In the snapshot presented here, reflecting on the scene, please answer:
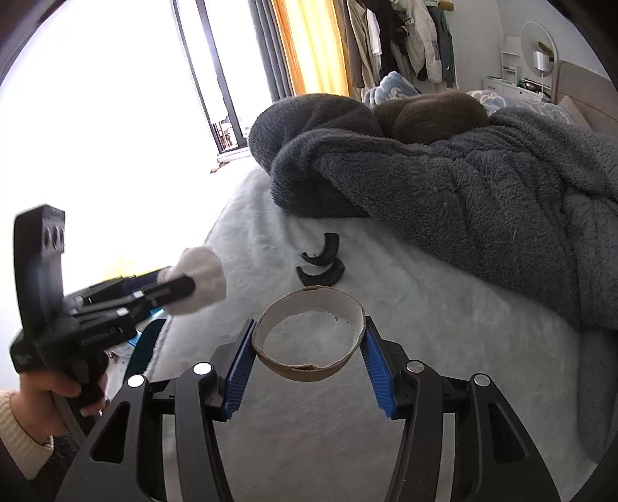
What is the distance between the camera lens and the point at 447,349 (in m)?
0.17

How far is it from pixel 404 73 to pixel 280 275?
72.95 inches

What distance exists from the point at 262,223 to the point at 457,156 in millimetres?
305

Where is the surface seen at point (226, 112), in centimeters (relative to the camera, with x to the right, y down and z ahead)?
(-80.3, -146.6, 191.9)

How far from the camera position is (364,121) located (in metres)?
0.34

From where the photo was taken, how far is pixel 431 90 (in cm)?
141.8

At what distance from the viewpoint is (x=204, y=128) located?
6.135 feet

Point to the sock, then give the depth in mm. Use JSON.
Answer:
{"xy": [203, 278], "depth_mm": 183}

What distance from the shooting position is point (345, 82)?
1.45 metres

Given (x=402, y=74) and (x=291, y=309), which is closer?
(x=291, y=309)

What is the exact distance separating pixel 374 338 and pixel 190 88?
2.46 m

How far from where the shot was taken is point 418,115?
0.30 meters

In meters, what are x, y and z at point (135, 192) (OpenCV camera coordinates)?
(-1.021, -0.406, 1.092)

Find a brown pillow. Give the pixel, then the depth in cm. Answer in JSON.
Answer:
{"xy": [429, 114], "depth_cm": 29.4}

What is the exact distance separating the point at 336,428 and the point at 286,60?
1991mm

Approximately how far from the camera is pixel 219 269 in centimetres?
19.6

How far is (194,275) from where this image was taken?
7.05 inches

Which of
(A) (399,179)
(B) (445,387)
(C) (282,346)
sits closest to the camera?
(B) (445,387)

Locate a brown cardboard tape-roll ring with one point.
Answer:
(309, 340)

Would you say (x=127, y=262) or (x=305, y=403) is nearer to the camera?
(x=305, y=403)
